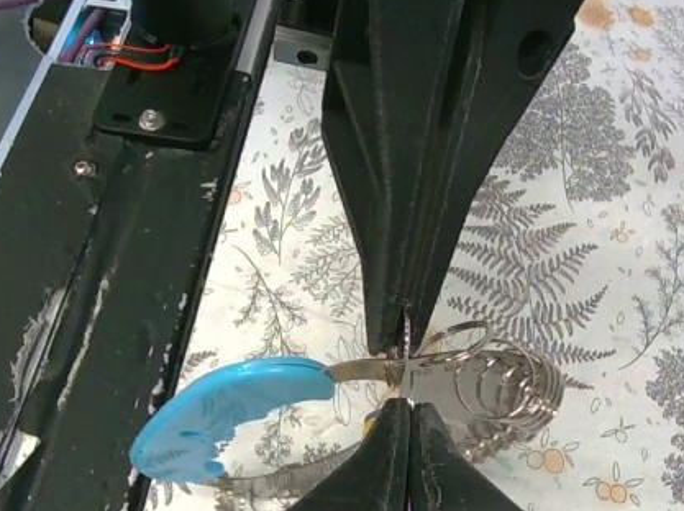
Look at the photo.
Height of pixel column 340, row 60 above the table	19 cm.
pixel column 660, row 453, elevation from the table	0 cm.
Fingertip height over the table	17 cm.
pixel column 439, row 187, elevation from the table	19 cm.
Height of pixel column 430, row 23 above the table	22 cm.
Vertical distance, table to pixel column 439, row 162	20 cm.
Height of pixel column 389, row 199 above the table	19 cm.
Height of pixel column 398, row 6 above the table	23 cm.
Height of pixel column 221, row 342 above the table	0 cm.
